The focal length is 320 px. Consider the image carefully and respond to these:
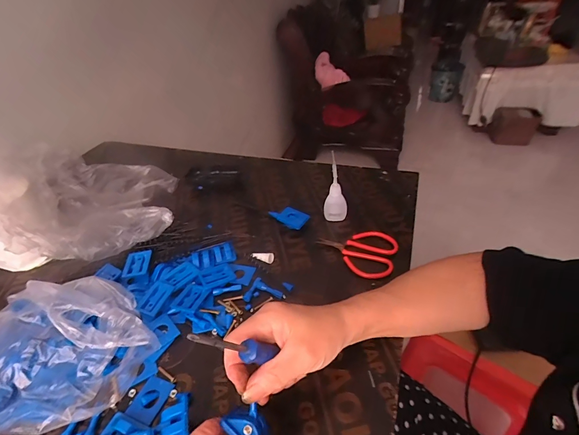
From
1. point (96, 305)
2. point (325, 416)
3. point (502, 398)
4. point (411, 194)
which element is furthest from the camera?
point (502, 398)

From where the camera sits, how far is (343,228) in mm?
505

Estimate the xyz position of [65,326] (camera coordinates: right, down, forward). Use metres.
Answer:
(-0.238, 0.116, 0.339)

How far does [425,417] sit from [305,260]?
31.2 centimetres

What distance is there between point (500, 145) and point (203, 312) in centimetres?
223.1

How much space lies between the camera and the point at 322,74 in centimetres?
204.4

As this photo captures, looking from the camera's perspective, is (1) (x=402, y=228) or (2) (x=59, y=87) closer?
(1) (x=402, y=228)

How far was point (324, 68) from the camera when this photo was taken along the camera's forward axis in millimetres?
1976

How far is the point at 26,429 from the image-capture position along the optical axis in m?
0.30

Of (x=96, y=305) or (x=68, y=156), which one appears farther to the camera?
(x=68, y=156)

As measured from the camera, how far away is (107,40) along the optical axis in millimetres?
1525

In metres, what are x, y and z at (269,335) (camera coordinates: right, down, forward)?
(-0.018, 0.102, 0.275)

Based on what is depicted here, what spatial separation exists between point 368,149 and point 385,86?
0.36 metres

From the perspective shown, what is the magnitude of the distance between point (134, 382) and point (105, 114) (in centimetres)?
207.8

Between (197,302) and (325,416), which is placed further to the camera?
(197,302)

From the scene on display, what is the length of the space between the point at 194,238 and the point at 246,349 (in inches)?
11.65

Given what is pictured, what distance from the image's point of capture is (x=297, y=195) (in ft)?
1.92

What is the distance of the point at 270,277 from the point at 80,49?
1779 mm

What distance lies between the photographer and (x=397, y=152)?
1.86 metres

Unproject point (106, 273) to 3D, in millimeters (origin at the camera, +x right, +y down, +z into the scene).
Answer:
(-261, 81, 455)

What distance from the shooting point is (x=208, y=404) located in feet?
1.05

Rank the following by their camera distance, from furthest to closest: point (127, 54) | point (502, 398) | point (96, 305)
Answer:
point (127, 54)
point (502, 398)
point (96, 305)

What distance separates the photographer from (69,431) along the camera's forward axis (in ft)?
1.00
